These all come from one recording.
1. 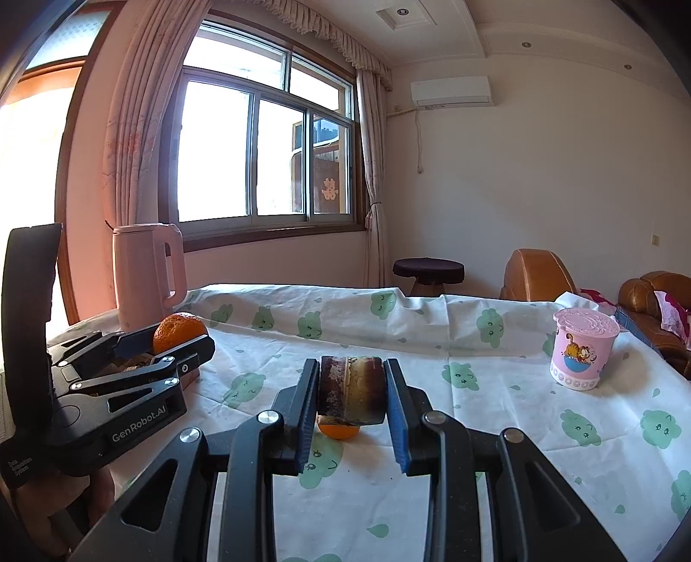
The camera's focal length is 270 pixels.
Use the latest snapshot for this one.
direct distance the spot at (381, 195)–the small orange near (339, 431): 243cm
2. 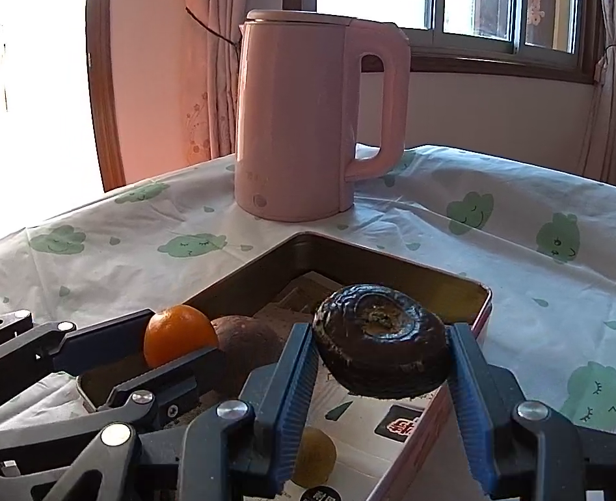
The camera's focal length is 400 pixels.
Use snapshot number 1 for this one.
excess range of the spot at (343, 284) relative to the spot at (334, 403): 218cm
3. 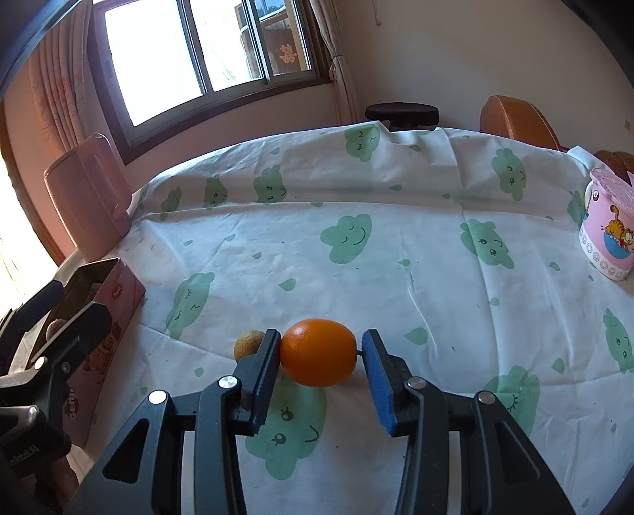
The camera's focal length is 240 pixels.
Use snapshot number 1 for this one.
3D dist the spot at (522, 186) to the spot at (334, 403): 255cm
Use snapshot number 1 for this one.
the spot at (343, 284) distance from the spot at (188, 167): 155cm
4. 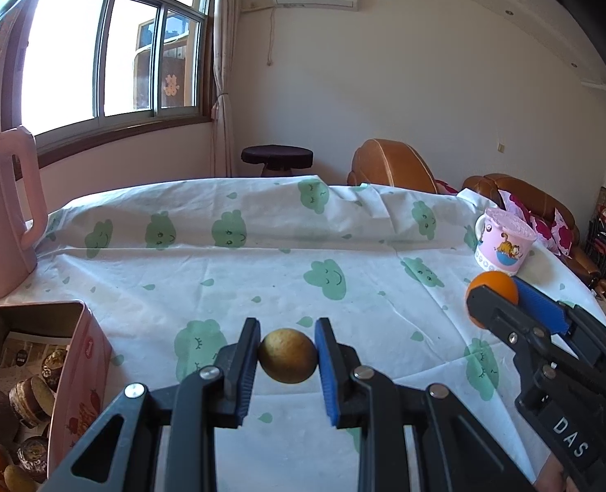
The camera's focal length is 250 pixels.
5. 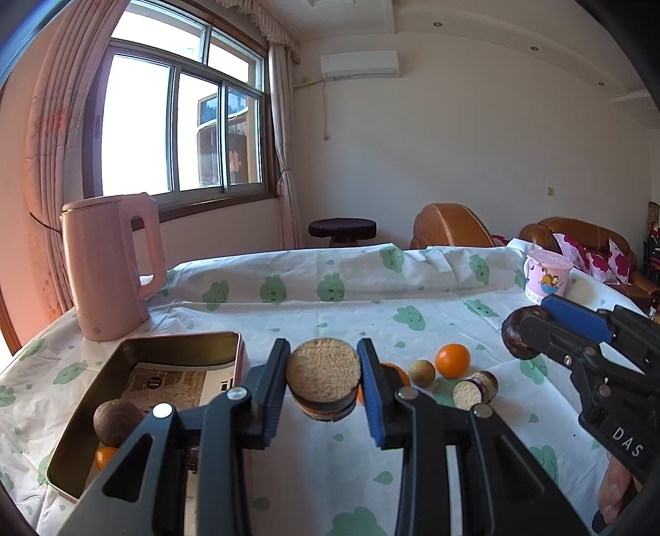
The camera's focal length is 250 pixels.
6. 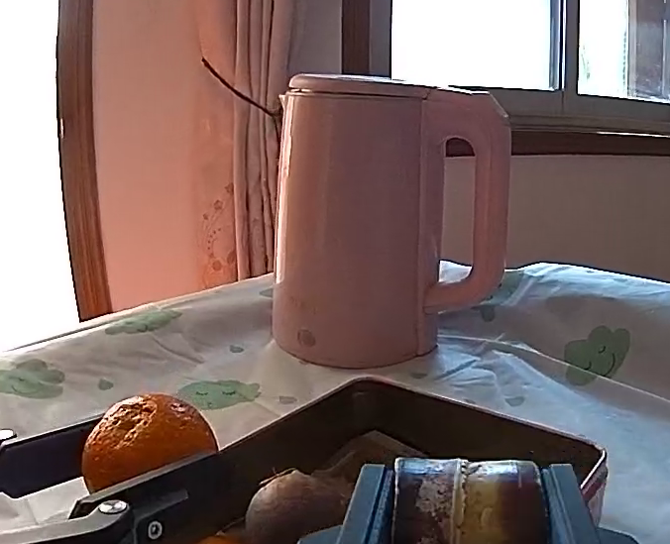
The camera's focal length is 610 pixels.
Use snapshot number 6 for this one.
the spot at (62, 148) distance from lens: 104cm
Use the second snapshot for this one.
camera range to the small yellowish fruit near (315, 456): 16cm
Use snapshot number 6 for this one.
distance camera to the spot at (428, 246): 46cm
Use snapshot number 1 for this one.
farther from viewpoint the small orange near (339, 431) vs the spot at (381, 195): the spot at (381, 195)
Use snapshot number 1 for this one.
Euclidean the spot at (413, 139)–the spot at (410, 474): 281cm
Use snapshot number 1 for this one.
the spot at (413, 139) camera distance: 226cm
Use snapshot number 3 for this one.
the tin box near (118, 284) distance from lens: 18cm
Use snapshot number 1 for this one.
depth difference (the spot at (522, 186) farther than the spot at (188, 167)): 73cm
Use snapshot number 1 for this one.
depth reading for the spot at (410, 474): 6cm
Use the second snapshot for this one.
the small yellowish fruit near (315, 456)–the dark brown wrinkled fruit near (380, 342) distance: 9cm
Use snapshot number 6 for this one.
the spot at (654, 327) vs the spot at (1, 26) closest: the spot at (654, 327)
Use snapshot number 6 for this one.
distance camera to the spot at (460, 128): 42cm
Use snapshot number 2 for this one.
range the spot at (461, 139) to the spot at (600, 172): 108cm
